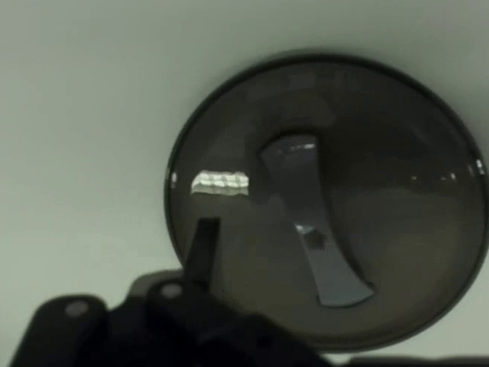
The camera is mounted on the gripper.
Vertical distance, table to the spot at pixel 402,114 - 0.0 cm
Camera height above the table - 17.5 cm
